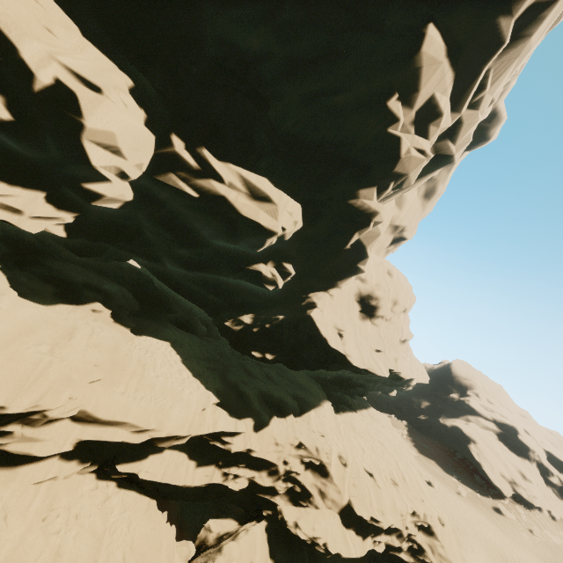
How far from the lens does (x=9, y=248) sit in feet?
38.4

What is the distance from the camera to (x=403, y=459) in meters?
23.4

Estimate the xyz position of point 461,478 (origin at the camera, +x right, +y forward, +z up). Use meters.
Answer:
(30.54, 47.78, -33.37)

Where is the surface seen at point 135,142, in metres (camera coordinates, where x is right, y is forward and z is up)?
(-5.07, 9.80, 4.85)

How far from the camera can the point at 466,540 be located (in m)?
31.6

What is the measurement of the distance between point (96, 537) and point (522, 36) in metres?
29.2

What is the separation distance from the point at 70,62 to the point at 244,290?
47.8 ft

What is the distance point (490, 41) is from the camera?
1431 cm

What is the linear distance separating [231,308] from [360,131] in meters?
13.7

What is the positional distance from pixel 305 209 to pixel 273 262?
3626mm

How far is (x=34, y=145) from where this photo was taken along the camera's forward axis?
8.77m

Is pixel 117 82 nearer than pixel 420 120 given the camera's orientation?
Yes

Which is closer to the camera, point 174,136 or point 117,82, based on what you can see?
point 117,82

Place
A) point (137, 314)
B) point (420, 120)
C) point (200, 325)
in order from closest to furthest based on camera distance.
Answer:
point (420, 120)
point (137, 314)
point (200, 325)

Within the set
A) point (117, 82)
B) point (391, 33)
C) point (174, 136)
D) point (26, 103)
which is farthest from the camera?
point (391, 33)

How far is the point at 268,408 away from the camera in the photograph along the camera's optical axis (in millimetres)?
18125

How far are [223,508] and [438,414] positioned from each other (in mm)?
61051

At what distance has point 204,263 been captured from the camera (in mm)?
16938

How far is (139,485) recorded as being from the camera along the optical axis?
42.4ft

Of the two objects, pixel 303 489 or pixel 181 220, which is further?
pixel 303 489

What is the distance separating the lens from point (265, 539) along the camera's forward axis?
47.5 feet

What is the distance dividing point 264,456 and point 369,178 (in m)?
16.8

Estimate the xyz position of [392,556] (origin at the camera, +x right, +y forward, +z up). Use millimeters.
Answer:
(7282, 18422, -17990)
